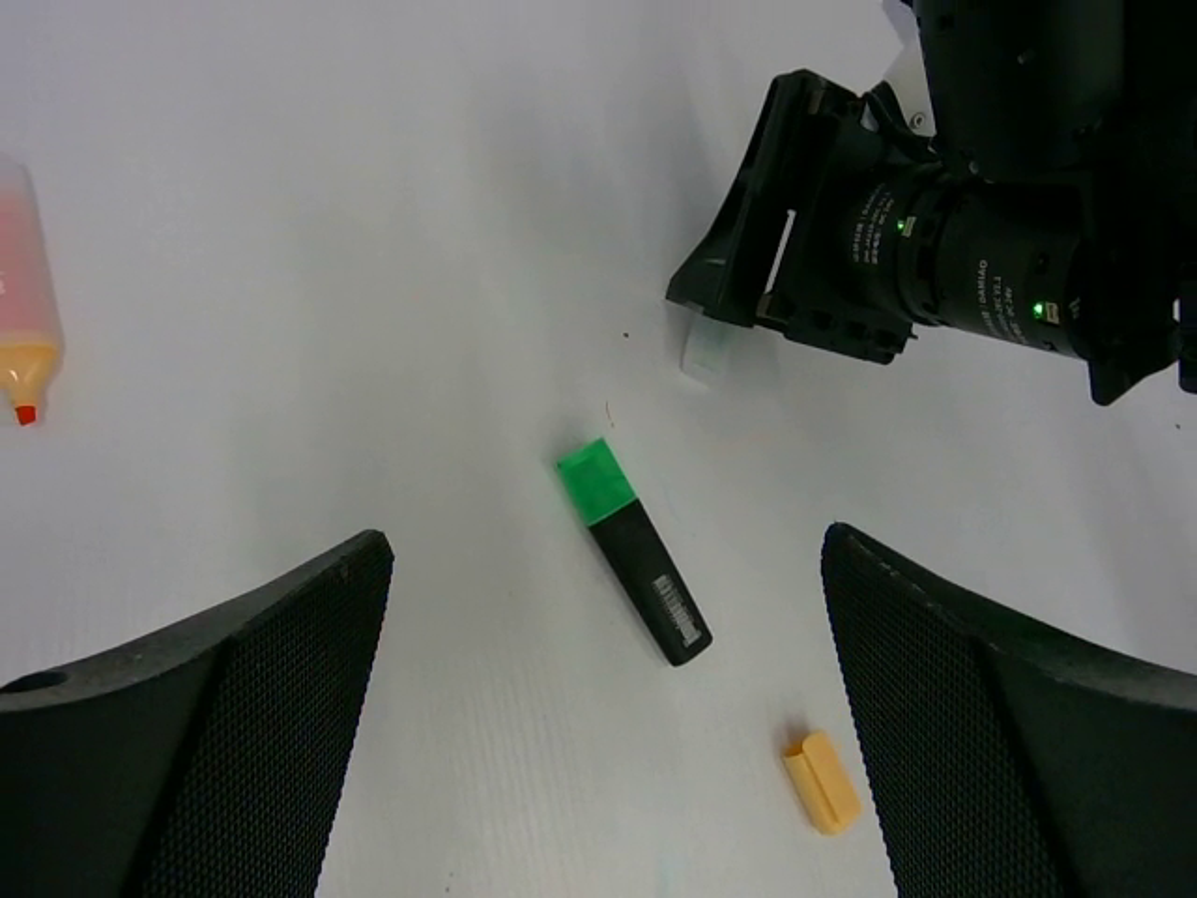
Query: How much is the width of the green cap? Report lengths in metres. Digits only.
Result: 0.025
Query: For this image, determine the depth of the green cap. Report lengths in metres. Digits only.
Result: 0.322
